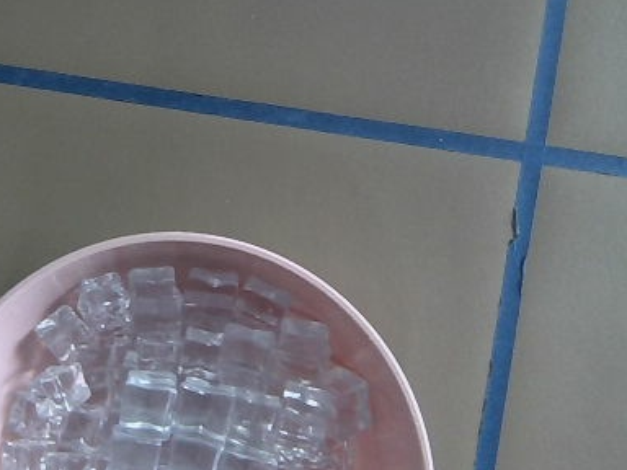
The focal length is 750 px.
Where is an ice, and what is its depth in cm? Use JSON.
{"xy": [149, 394], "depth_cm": 33.5}
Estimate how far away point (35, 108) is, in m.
0.403
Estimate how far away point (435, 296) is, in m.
0.385
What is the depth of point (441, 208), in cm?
38.7
